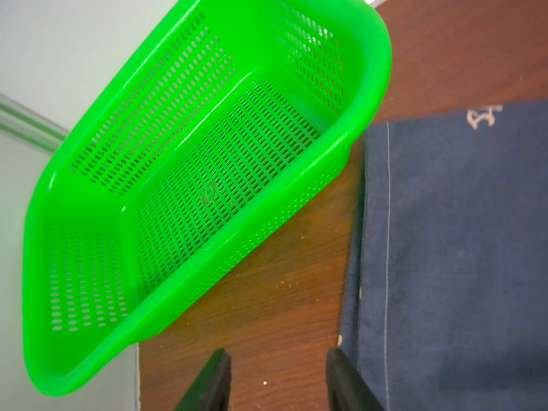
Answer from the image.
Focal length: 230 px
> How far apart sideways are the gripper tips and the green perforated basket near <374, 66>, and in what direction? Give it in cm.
5.6 cm right.
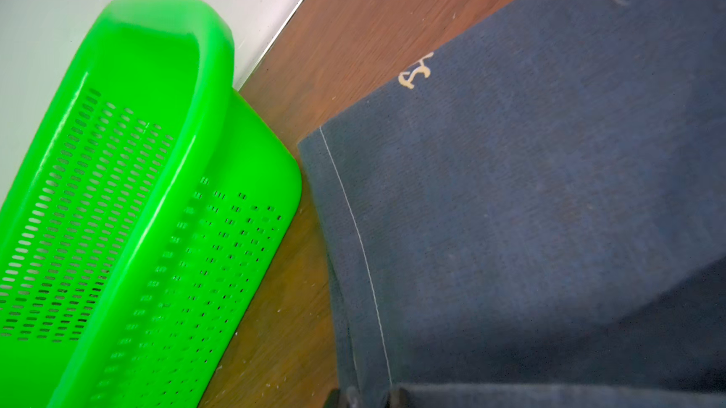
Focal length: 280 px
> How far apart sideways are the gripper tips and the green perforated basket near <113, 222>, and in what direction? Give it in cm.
24.4 cm left.
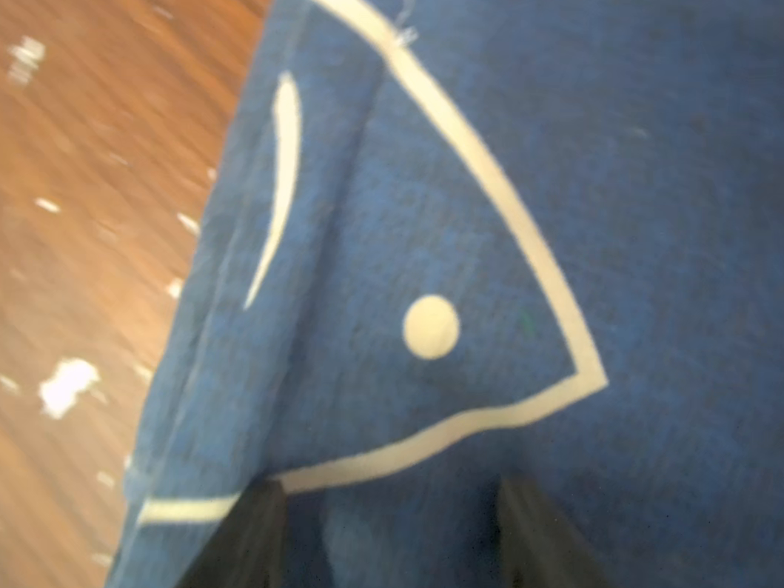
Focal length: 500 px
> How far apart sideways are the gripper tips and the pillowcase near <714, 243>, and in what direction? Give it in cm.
6.1 cm right.
